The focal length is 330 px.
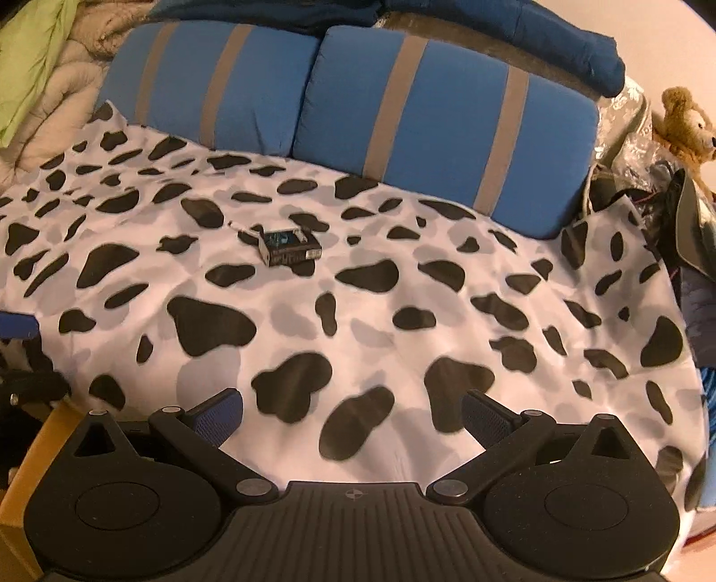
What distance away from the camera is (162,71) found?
53.6 cm

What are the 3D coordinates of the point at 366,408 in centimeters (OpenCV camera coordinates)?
(1.2, 8.4, 28.6)

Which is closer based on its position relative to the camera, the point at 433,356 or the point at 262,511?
the point at 262,511

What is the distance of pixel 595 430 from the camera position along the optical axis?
7.1 cm

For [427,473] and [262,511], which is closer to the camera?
[262,511]

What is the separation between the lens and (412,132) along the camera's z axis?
1.806ft

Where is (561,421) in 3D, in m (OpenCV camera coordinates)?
(0.222, 0.116, 0.294)

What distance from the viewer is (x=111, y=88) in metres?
0.54

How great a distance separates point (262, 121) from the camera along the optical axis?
0.60 metres

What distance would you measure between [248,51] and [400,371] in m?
0.70

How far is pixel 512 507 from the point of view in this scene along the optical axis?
4.9 cm

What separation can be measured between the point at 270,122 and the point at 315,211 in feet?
0.85

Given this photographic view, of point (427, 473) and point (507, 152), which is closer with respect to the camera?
point (427, 473)

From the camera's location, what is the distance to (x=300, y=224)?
1.616 ft

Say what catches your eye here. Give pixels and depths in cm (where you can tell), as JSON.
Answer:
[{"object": "small dark box", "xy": [290, 251], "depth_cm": 41.1}, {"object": "brown teddy bear", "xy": [684, 120]}, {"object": "dark blue blanket", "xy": [559, 35]}]

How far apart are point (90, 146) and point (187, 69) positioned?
29.6 cm

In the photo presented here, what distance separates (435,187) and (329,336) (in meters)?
0.40

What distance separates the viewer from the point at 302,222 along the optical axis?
0.50 meters
